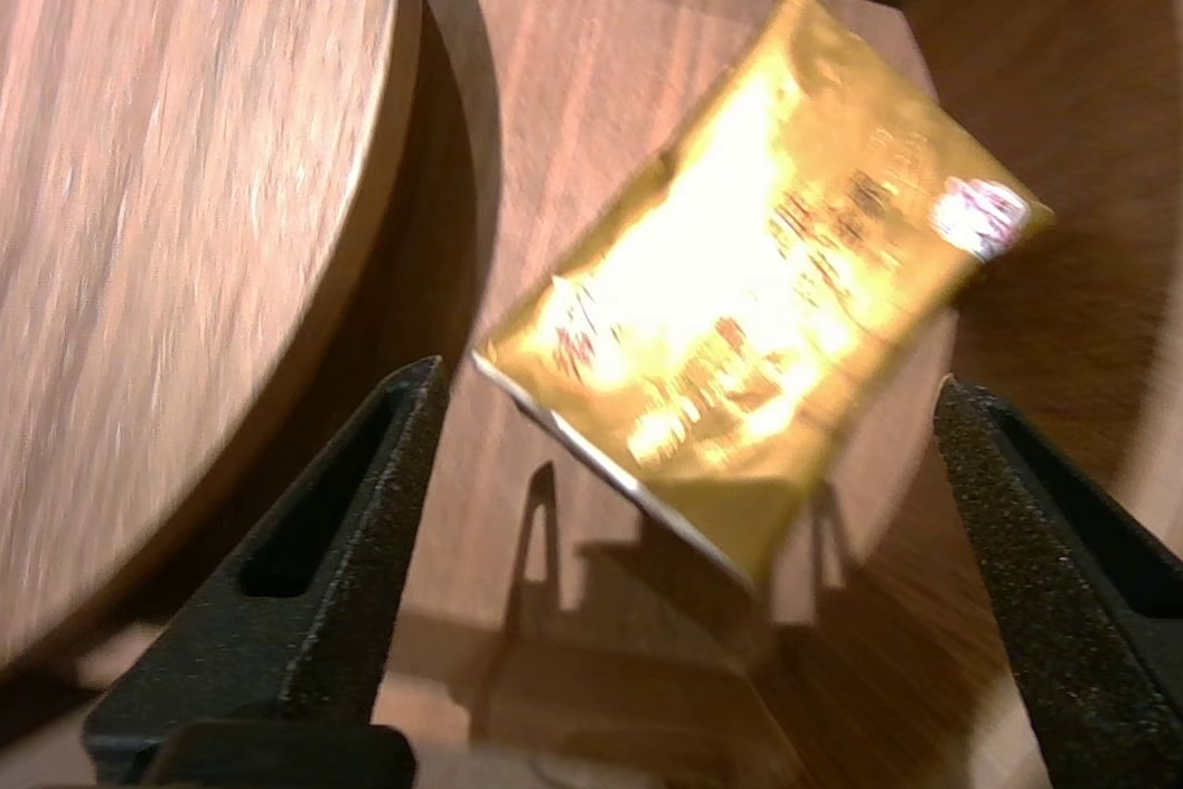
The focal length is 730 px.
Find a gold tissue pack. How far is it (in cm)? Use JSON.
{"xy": [702, 345], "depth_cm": 18.2}
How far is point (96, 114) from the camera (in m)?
0.15
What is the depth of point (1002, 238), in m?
0.19
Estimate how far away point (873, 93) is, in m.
0.19
